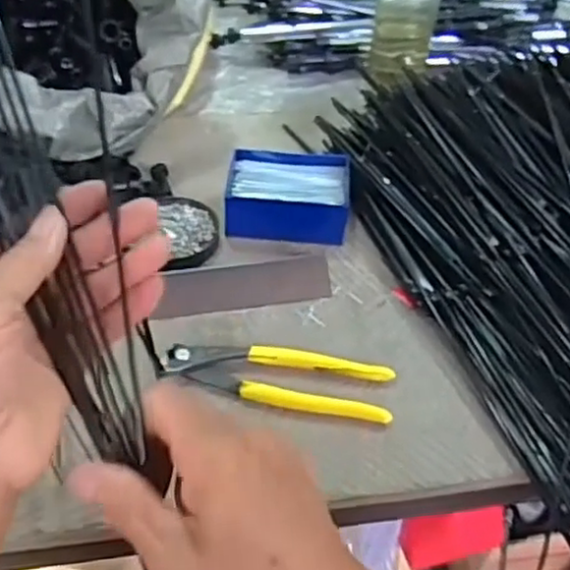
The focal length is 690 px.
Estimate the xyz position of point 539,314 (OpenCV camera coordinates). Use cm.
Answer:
(18.6, 2.2, 51.6)

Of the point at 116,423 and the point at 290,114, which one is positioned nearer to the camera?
the point at 116,423

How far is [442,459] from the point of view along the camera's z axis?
1.568ft

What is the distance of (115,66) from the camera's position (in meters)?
0.728

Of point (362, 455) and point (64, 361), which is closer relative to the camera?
point (64, 361)

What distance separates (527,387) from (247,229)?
27.6 cm

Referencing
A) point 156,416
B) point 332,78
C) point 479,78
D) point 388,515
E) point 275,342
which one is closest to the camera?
point 156,416

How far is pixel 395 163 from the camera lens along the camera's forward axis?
638mm

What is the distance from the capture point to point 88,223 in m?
0.298

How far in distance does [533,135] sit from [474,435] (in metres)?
0.271

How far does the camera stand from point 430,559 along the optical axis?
2.934 feet

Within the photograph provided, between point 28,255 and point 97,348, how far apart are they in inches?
2.07

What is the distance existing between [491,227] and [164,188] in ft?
1.007

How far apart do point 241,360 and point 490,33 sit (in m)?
0.567

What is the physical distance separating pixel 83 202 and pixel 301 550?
16.8cm

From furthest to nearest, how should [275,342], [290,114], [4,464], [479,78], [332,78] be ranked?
[332,78]
[290,114]
[479,78]
[275,342]
[4,464]

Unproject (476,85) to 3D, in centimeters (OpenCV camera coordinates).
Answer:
(18.3, -19.2, 66.1)

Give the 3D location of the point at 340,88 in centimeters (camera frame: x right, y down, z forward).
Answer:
(7.0, -24.9, 86.8)

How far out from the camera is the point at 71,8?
0.739m

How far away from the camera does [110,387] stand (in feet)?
0.968

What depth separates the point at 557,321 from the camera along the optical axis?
19.86 inches

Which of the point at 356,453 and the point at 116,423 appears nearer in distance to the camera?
the point at 116,423

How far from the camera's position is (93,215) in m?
0.299
